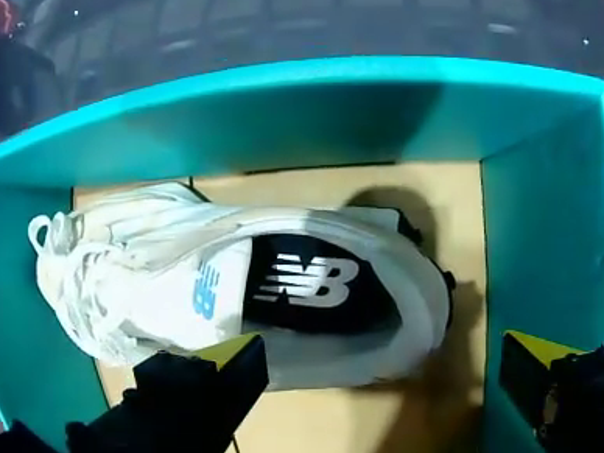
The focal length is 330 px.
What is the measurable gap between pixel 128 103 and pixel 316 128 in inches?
3.11

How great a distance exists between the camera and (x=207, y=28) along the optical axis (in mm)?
249

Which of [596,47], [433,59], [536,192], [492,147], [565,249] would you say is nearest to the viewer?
[433,59]

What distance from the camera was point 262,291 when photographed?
18.5 centimetres

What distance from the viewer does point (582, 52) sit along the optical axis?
0.193 m

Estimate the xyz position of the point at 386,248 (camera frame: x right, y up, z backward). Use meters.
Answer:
(0.032, -0.008, -0.124)

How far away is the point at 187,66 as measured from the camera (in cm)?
25.1

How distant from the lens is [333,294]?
0.177m

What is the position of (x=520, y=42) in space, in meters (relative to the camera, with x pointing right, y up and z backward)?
(0.178, 0.163, -0.206)

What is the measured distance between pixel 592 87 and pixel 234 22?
268mm

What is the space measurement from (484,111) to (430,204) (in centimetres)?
11.0

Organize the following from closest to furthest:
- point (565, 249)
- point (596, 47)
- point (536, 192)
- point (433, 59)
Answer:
point (433, 59) → point (565, 249) → point (536, 192) → point (596, 47)

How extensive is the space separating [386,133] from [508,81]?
0.223ft

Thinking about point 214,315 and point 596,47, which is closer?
point 214,315

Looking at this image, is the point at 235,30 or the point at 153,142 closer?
the point at 153,142

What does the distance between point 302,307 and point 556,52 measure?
30.0 cm

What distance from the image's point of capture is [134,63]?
0.260 m

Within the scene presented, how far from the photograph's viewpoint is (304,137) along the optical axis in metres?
0.152

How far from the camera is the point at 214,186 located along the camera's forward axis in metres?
0.236

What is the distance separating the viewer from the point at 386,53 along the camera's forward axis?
225mm

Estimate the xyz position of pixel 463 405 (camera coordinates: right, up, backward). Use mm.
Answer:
(118, -144, -209)

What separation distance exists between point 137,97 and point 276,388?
0.135 meters

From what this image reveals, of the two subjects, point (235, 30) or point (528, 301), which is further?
point (235, 30)
